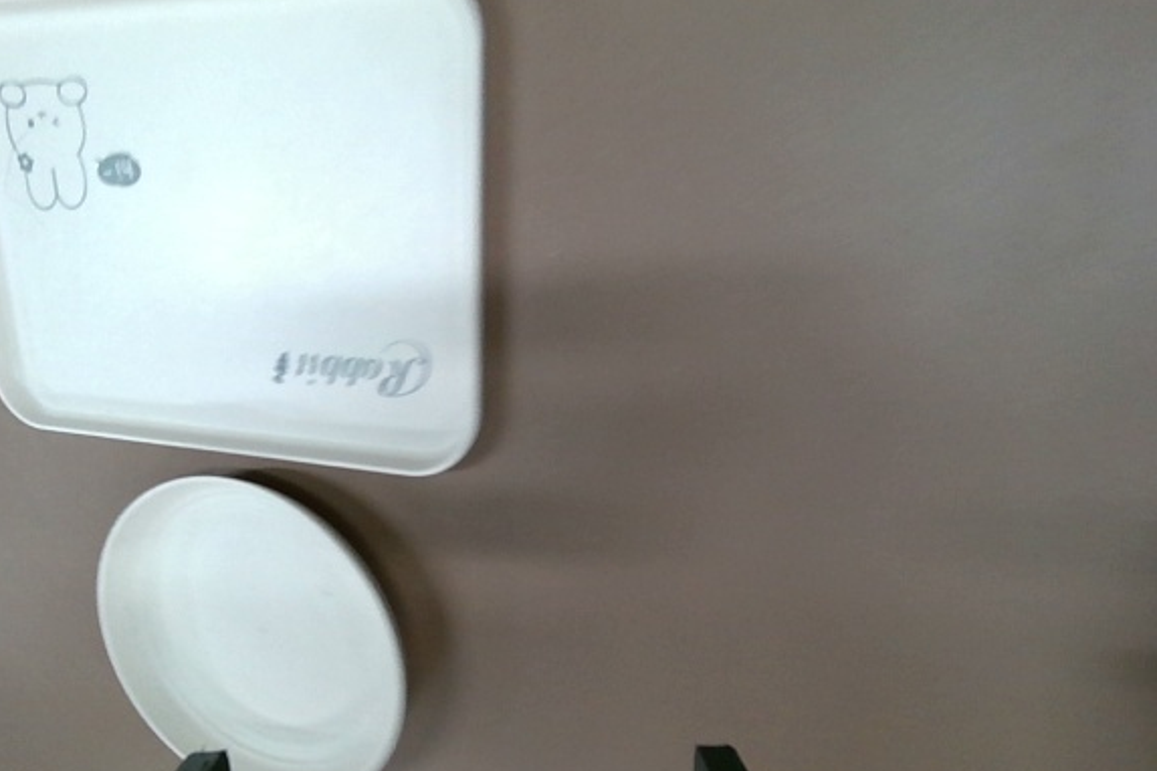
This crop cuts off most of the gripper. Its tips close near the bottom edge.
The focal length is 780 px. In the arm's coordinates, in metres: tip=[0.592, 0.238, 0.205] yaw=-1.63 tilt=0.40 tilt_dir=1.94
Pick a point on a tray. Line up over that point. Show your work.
Tray: pixel (229, 225)
Going straight down, the gripper lands at: (656, 486)
Error right in the picture ≈ -0.214 m
Error up in the picture ≈ 0.118 m
Picture right, in the arm's axes = (cos(yaw), sin(yaw)) = (cos(-1.63), sin(-1.63)) = (-0.059, -0.998)
Picture up, in the arm's axes = (-sin(yaw), cos(yaw)) = (0.998, -0.059)
Move = error right × picture right + error up × picture up = -0.214 × (-0.059, -0.998) + 0.118 × (0.998, -0.059) = (0.130, 0.207) m
New position = tip + move = (0.592, 0.238) + (0.130, 0.207) = (0.722, 0.445) m
Length of the move = √(0.130² + 0.207²) = 0.244 m
Already lined up (within 0.02 m)? 0.244 ≥ 0.02, so no
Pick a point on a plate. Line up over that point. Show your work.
Plate: pixel (251, 634)
Going straight down, the gripper lands at: (656, 486)
Error right in the picture ≈ -0.232 m
Error up in the picture ≈ -0.111 m
Picture right, in the arm's axes = (cos(yaw), sin(yaw)) = (cos(-1.63), sin(-1.63)) = (-0.059, -0.998)
Picture up, in the arm's axes = (-sin(yaw), cos(yaw)) = (0.998, -0.059)
Move = error right × picture right + error up × picture up = -0.232 × (-0.059, -0.998) + (-0.111) × (0.998, -0.059) = (-0.097, 0.238) m
New position = tip + move = (0.592, 0.238) + (-0.097, 0.238) = (0.495, 0.476) m
Length of the move = √((-0.097)² + 0.238²) = 0.257 m
Already lined up (within 0.02 m)? 0.257 ≥ 0.02, so no
